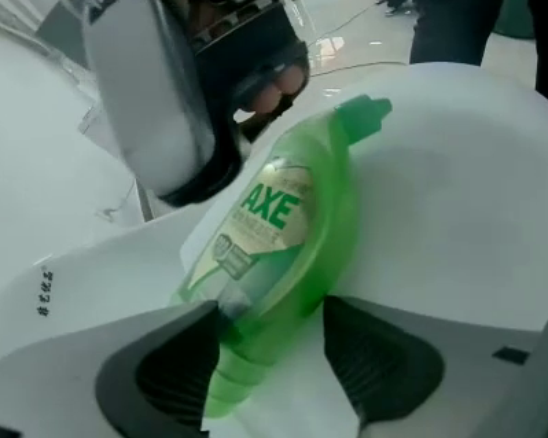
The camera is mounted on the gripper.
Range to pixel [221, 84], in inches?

Close to 4 in.

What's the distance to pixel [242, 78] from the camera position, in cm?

10 cm, roughly.

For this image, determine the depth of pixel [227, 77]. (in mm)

It's 97 mm away.

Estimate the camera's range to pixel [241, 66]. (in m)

0.10 m.

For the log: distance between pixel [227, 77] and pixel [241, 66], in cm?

1 cm

